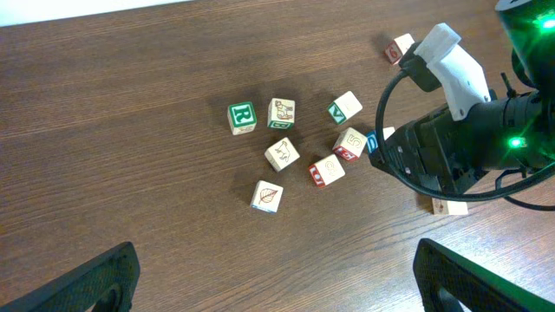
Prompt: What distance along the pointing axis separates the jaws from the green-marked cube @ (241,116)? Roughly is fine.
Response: About 26 centimeters

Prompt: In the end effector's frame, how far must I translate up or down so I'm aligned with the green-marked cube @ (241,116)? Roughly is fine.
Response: 4 centimeters down

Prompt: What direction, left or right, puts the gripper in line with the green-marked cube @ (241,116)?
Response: Left

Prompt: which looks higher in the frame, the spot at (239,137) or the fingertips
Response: The spot at (239,137)

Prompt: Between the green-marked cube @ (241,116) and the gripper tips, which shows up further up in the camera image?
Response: The green-marked cube @ (241,116)

